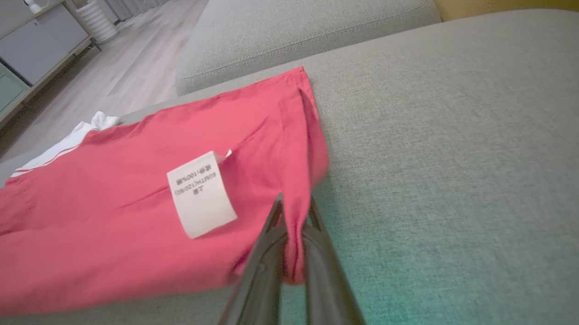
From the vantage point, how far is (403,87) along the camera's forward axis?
0.203m

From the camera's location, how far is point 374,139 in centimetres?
17.0

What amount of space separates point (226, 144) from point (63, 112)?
6.834 ft

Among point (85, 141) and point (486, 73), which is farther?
point (85, 141)

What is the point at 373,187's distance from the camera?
14.5cm

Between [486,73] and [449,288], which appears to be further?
[486,73]

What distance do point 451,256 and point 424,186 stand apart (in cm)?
4.3

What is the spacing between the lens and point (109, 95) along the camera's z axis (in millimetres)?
1505

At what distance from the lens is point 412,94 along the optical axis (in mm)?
193

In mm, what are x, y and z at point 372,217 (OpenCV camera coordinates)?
(50, 33, 133)

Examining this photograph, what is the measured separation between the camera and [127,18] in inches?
124.91

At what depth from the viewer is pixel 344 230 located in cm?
13.2

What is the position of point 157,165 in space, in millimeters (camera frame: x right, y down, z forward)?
(-120, 3, 206)

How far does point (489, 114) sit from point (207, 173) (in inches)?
7.67

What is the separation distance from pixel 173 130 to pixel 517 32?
372 mm

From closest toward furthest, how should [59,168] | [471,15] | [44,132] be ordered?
[59,168]
[471,15]
[44,132]

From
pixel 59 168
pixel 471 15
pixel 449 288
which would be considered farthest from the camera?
pixel 471 15

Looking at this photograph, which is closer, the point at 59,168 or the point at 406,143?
the point at 406,143

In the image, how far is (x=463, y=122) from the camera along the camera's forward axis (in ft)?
0.529

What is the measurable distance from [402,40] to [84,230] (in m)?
0.357

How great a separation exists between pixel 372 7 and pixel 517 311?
0.469m

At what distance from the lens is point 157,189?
0.578ft

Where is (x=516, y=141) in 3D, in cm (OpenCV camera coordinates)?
(14.8, -1.4, 14.2)
